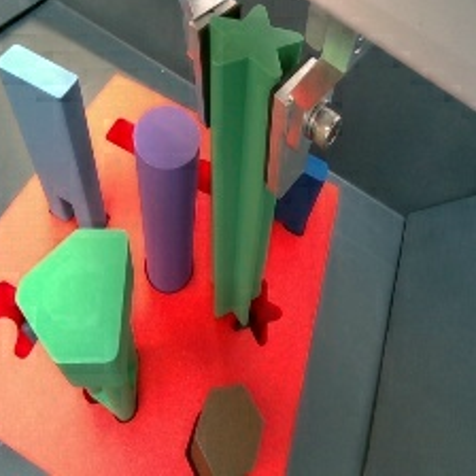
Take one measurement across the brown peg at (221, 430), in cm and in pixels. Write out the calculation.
Real size ≈ 3.1 cm
Edge pixels: (194, 430), (260, 430)
Apparent size = 260 − 194 = 66 px
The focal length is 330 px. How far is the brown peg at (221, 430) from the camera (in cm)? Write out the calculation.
Depth = focal length × real size ÷ apparent size = 330 × 3.1 ÷ 66 = 15.5 cm
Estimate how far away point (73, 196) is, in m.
0.215
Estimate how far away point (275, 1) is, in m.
0.328
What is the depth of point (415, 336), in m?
0.275
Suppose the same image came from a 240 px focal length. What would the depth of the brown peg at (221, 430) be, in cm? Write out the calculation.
Depth = focal length × real size ÷ apparent size = 240 × 3.1 ÷ 66 = 11.3 cm
